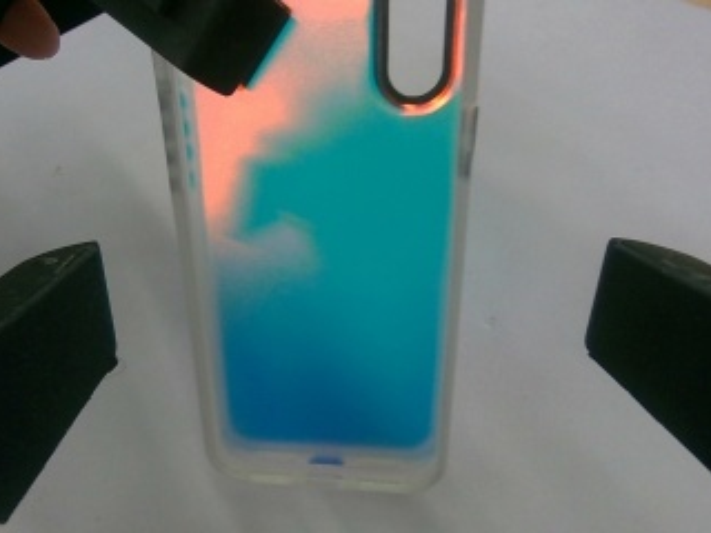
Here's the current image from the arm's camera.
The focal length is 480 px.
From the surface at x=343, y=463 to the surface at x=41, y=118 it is 329 mm.
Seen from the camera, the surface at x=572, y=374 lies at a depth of 201 mm.
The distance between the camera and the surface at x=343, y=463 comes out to 145 mm.
